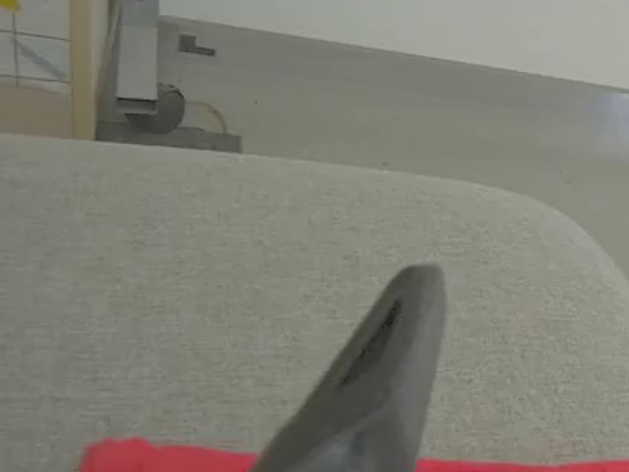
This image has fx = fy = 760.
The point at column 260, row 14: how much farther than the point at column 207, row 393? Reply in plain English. I'd say 75.1cm.
